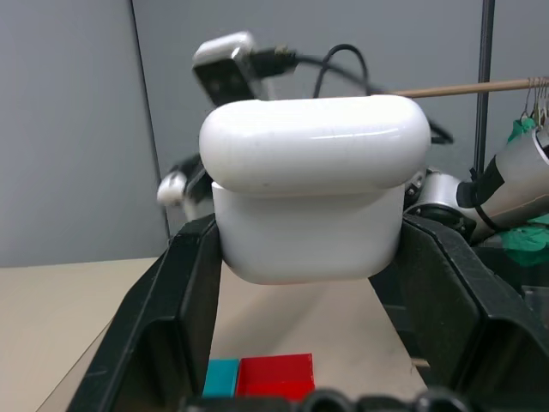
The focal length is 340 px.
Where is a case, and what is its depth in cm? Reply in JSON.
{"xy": [312, 188], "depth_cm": 7.6}
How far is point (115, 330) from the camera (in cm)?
6.1
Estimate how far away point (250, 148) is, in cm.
7.1
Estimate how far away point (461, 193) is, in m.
0.33
